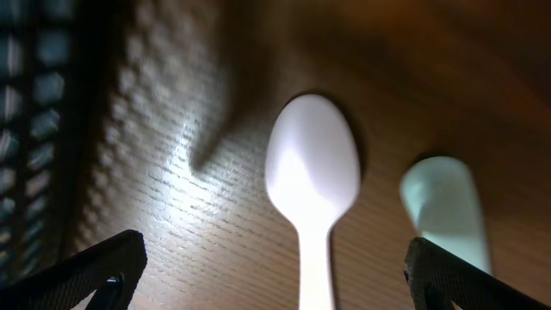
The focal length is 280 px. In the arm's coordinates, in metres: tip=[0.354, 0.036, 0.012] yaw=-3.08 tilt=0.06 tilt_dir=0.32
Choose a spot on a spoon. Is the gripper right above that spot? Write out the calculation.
Spoon: pixel (312, 163)
Where the gripper would land: (276, 208)
Error right in the picture ≈ 0.013 m
Error up in the picture ≈ 0.025 m
Picture right, in the arm's axes = (cos(yaw), sin(yaw)) = (cos(-3.08), sin(-3.08)) = (-0.998, -0.062)
Picture up, in the arm's axes = (-sin(yaw), cos(yaw)) = (0.062, -0.998)
Move = error right × picture right + error up × picture up = 0.013 × (-0.998, -0.062) + 0.025 × (0.062, -0.998) = (-0.011, -0.026) m
New position = tip + move = (0.354, 0.036) + (-0.011, -0.026) = (0.343, 0.010) m
Distance to move = √((-0.011)² + (-0.026)²) = 0.028 m
Lined up (within 0.02 m)? 0.028 ≥ 0.02, so no
